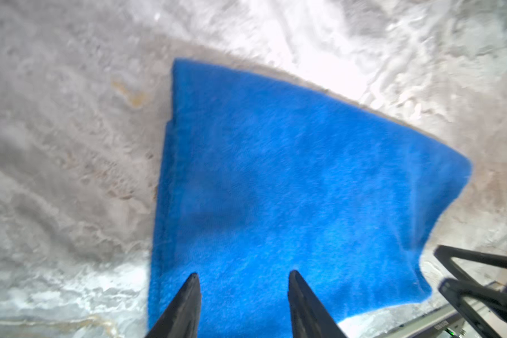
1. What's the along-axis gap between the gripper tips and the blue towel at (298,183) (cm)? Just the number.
5
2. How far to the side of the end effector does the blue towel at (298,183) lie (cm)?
4 to the right
